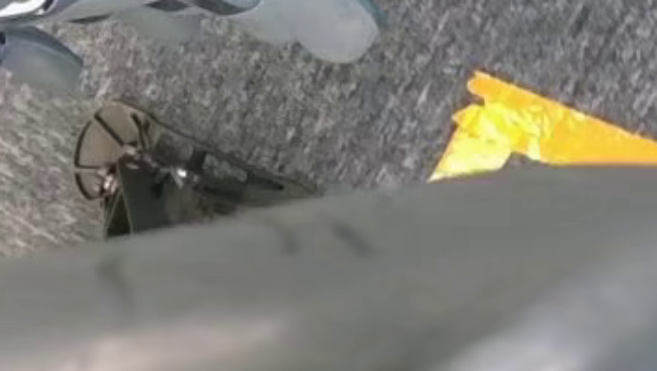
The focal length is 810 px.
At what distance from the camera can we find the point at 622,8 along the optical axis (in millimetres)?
412

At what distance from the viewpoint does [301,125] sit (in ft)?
1.460

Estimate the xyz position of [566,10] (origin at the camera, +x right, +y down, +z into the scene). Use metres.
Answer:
(0.110, -0.082, 0.416)

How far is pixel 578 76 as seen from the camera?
1.383 ft

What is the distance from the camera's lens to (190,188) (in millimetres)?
435

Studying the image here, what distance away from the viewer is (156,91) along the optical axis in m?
0.452

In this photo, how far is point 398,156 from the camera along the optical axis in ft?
1.448

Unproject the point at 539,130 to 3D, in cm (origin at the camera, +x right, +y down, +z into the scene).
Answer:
(10.1, -2.6, 42.8)

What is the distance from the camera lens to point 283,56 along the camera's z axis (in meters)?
0.438

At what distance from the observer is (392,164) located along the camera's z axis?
0.443 metres

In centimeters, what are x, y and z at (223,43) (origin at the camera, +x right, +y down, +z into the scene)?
(-5.8, -7.7, 44.1)

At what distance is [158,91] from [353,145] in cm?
11.3

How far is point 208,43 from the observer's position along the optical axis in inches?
17.41
